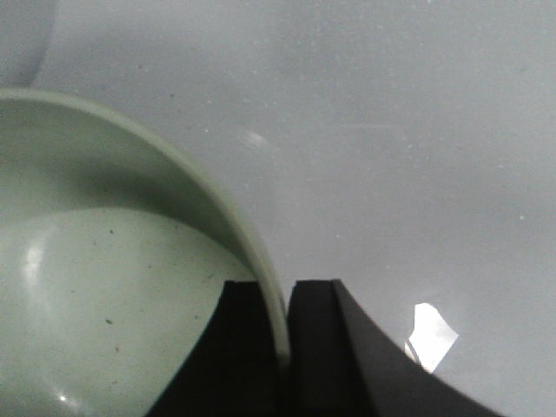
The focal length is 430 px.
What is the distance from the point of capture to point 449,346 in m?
0.147

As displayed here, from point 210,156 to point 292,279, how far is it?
53 mm

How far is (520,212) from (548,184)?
12 mm

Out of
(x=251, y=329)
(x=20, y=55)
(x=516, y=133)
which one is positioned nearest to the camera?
(x=251, y=329)

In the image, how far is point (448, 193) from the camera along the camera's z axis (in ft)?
0.460

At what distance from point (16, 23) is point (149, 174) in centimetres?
7.7

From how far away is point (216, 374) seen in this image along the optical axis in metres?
0.076

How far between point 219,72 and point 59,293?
0.318 ft

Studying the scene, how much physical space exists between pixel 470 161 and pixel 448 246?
0.094ft

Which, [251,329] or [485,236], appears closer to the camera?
[251,329]

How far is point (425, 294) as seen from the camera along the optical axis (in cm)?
14.6

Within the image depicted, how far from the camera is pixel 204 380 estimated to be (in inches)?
2.94

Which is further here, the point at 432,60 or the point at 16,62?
the point at 16,62

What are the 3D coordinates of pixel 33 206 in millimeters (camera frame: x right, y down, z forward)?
(-84, 3, 150)

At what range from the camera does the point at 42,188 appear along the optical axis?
0.479 feet

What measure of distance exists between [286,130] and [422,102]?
4.5 cm

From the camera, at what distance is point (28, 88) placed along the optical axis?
0.526ft

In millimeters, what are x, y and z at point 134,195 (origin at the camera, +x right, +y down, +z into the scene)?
(-49, -1, 151)

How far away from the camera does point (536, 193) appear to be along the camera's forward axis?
0.445 feet

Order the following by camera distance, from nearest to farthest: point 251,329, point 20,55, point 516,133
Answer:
point 251,329
point 516,133
point 20,55

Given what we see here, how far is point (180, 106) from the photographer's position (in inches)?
5.90

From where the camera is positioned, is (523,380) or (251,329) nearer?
(251,329)

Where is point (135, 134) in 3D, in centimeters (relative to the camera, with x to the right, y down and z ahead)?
(-4.4, -2.0, 13.6)
